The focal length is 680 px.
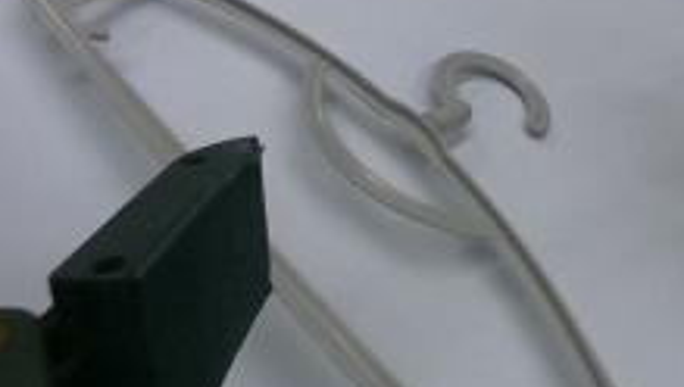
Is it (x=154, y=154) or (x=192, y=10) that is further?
(x=192, y=10)

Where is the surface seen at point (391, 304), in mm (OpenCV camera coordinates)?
(20, 42, 265)

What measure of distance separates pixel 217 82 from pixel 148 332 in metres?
0.259

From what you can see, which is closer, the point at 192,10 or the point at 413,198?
the point at 413,198

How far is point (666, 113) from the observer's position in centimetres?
36.4

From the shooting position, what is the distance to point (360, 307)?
0.862ft

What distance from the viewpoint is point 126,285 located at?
0.070 metres

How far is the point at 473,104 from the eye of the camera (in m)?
0.341

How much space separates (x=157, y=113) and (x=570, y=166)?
192 mm

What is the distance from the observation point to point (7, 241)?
0.847 ft

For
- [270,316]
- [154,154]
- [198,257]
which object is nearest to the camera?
[198,257]

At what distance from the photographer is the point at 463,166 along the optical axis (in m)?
0.297

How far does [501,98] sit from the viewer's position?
0.347 meters

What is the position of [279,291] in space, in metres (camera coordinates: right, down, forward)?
(-0.021, 0.035, 0.256)

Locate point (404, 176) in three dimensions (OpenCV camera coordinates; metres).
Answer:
(0.029, -0.008, 0.304)

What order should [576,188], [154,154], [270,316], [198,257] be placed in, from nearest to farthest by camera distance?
1. [198,257]
2. [270,316]
3. [154,154]
4. [576,188]

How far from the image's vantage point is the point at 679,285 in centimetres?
29.0

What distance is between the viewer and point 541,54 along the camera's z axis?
37.7 centimetres

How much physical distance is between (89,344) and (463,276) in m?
0.218

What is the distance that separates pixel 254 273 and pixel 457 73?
0.889ft

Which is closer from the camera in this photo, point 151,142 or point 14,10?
point 151,142

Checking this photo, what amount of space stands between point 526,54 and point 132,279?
341mm

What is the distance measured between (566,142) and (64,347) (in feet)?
0.987
